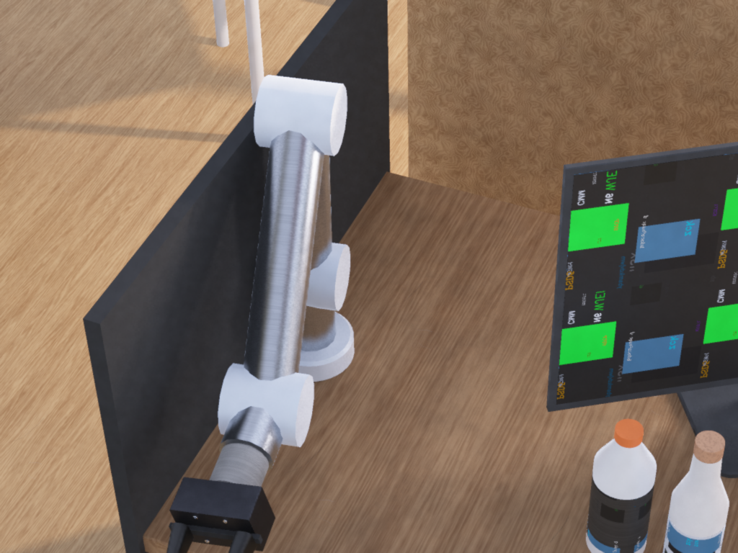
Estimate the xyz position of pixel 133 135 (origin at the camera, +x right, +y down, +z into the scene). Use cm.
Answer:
(-50.5, -30.4, 370.3)

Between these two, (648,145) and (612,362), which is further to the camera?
(648,145)

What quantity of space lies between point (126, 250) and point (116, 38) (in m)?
0.745

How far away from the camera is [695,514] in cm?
178.4

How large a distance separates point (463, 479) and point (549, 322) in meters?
0.289

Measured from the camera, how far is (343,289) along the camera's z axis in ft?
6.852

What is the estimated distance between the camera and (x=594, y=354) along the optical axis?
76.47 inches

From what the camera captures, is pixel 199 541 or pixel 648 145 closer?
pixel 199 541

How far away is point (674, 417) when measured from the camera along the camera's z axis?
2.082m

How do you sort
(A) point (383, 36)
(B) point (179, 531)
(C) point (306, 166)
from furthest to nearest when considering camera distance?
(A) point (383, 36) → (C) point (306, 166) → (B) point (179, 531)

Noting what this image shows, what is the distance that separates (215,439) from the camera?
207.2 cm

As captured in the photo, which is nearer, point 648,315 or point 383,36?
point 648,315

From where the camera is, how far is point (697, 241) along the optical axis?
1.852 meters

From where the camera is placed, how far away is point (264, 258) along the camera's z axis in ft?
6.206

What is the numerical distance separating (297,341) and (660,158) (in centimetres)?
44.1

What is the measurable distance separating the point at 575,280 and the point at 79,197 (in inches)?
74.33

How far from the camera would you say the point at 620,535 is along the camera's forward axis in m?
1.887

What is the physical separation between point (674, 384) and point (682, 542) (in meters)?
0.243

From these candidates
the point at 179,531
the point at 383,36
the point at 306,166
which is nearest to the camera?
the point at 179,531

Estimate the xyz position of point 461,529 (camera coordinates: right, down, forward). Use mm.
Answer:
(105, 288, 1962)

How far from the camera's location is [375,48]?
2264 mm

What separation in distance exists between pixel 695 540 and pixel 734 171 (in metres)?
0.388

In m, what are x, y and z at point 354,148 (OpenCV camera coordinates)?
(-0.019, -0.170, 2.292)
